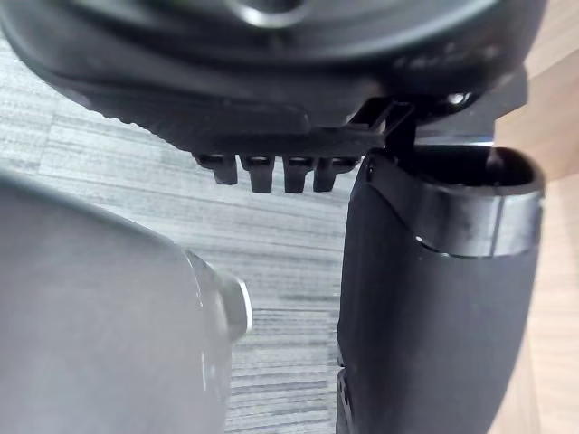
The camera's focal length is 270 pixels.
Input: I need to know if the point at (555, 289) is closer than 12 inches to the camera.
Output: No.
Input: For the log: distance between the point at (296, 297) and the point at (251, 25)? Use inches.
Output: 19.3 inches.
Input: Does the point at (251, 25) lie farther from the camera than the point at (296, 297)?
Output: No.
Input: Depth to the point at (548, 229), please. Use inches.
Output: 23.3 inches.
